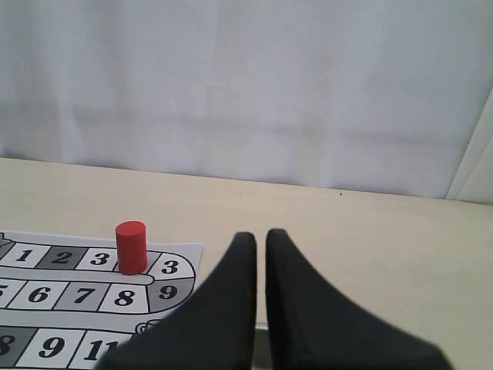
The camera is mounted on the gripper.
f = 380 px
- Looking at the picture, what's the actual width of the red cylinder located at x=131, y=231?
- roughly 3.2 cm
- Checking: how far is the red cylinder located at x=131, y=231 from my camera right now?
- roughly 44.5 cm
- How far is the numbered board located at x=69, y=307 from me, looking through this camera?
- roughly 40.5 cm
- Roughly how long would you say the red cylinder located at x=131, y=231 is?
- roughly 6.3 cm
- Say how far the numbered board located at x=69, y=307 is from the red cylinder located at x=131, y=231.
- roughly 9.9 cm
